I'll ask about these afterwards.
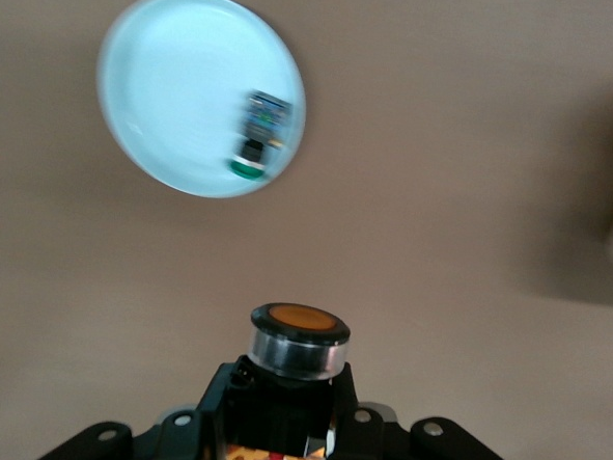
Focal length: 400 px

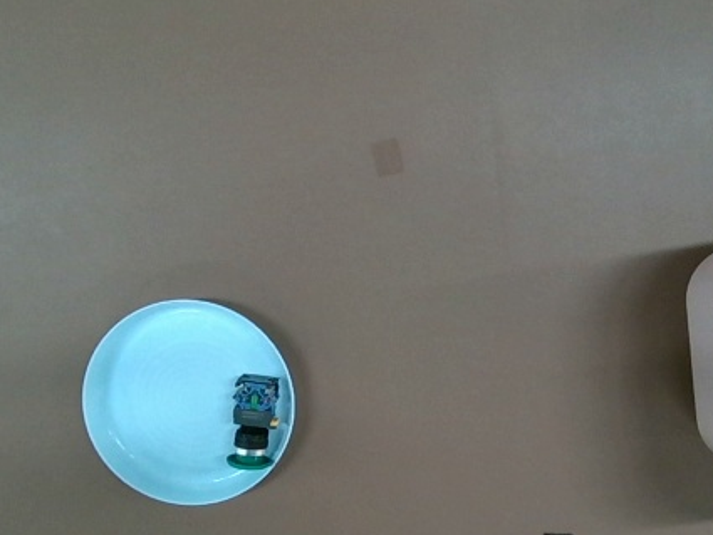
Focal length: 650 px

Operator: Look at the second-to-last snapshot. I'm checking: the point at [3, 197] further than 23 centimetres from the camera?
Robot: Yep.
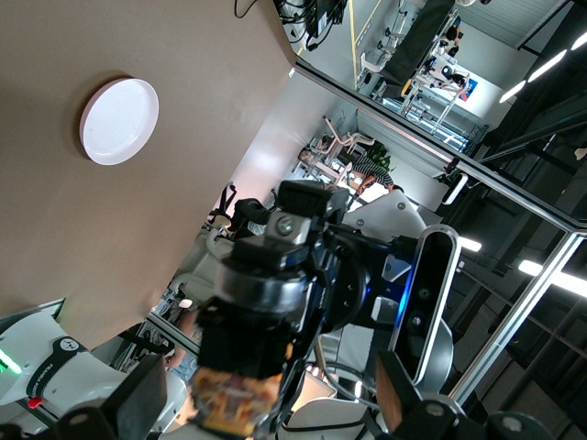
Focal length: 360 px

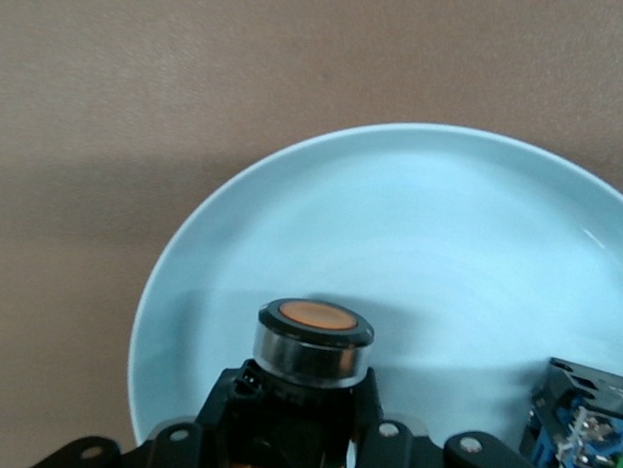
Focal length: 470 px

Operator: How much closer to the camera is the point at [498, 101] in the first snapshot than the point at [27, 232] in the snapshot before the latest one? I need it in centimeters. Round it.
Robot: 27 centimetres.
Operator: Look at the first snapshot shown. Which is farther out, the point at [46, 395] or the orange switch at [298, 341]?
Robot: The point at [46, 395].
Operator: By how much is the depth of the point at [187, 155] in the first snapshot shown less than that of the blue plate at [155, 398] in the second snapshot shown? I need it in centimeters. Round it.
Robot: 17 centimetres.
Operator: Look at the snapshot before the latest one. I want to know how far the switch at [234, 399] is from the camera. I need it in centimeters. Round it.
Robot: 21 centimetres.
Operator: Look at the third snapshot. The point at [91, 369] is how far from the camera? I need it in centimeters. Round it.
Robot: 73 centimetres.
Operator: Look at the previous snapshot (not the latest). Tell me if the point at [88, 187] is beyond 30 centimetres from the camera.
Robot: Yep.
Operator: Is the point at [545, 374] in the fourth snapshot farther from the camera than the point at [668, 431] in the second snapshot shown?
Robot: Nope.
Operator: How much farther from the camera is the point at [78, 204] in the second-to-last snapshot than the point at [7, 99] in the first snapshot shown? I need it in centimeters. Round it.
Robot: 32 centimetres.
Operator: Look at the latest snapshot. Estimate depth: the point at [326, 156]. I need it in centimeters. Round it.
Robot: 14 centimetres.
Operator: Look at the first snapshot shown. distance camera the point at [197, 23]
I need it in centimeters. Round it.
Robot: 36 centimetres.
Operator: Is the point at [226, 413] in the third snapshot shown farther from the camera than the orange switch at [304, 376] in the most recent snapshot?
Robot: Yep.
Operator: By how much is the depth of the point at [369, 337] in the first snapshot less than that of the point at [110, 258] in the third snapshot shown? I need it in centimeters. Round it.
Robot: 42 centimetres.
